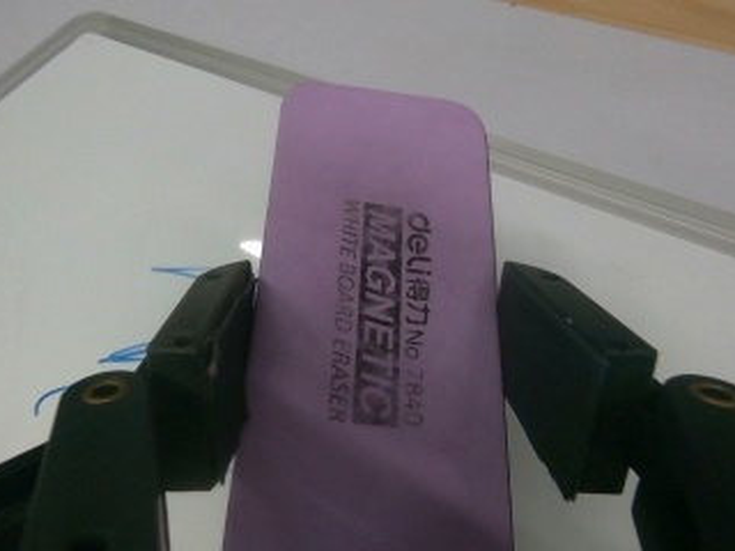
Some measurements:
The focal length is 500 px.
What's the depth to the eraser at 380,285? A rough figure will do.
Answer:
9 cm
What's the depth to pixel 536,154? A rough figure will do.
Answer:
21 cm
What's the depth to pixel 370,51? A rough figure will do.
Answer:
27 cm
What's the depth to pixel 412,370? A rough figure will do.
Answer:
9 cm
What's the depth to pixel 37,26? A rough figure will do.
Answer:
32 cm
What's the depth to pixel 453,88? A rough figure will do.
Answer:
25 cm
